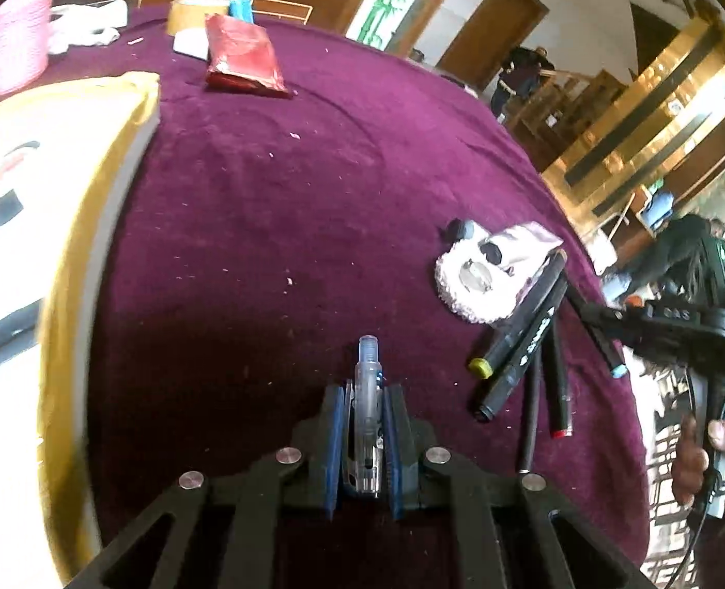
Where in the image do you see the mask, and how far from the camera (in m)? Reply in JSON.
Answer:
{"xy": [482, 280], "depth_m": 0.189}

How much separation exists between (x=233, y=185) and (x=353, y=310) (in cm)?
10.6

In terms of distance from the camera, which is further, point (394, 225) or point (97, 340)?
point (394, 225)

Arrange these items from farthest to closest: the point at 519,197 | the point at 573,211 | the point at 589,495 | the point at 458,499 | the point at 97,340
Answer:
the point at 573,211 > the point at 519,197 > the point at 589,495 > the point at 97,340 > the point at 458,499

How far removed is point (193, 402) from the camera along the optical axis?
0.110 meters

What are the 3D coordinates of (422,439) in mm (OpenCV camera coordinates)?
(18, 44, 87)

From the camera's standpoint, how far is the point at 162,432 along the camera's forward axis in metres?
0.098

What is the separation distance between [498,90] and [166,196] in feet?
10.795

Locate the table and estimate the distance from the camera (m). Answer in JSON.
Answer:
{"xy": [281, 213], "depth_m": 0.178}

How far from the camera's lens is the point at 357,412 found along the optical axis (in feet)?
0.356

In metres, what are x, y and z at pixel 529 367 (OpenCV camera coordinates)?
(0.117, 0.050, 0.196)

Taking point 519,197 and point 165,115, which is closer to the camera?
point 165,115

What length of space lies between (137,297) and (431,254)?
18.2cm

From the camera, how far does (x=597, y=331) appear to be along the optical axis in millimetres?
219

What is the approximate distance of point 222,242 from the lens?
0.152 m

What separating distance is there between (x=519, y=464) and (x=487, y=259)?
136 millimetres

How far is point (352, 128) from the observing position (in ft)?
0.878

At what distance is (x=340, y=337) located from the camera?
15.5cm

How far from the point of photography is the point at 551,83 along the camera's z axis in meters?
2.155
